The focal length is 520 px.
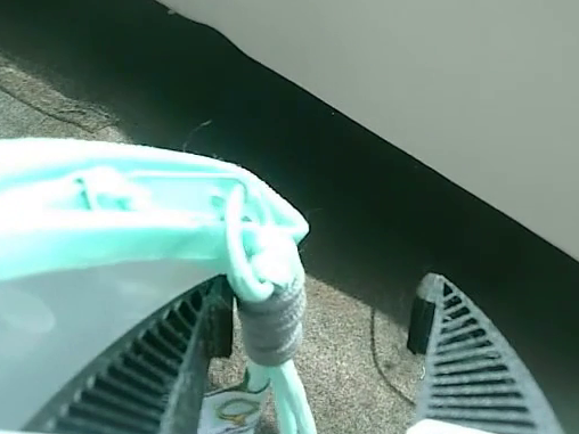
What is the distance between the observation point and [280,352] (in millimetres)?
145

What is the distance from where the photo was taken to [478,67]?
346 mm

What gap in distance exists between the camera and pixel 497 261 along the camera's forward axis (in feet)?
1.374

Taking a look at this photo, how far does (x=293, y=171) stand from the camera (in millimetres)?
420

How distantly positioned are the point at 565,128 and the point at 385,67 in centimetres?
12.3

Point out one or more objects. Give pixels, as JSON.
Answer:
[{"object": "small paper tag", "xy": [227, 415]}]

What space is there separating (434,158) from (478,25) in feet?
0.371

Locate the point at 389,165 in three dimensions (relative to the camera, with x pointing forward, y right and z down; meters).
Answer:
(0.445, 0.084, -0.044)

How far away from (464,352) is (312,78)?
12.69 inches

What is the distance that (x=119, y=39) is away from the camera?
44.8cm

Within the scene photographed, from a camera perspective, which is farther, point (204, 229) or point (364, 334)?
point (364, 334)

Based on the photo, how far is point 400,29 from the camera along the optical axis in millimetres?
350

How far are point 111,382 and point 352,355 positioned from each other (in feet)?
0.900

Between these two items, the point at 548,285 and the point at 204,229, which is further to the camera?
the point at 548,285

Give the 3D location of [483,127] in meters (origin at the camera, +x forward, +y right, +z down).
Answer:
(0.374, 0.136, -0.064)

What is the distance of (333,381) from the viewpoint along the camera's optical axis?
33.5cm

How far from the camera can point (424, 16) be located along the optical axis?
33.7cm

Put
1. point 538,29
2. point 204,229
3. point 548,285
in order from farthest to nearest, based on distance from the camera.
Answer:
point 548,285, point 538,29, point 204,229
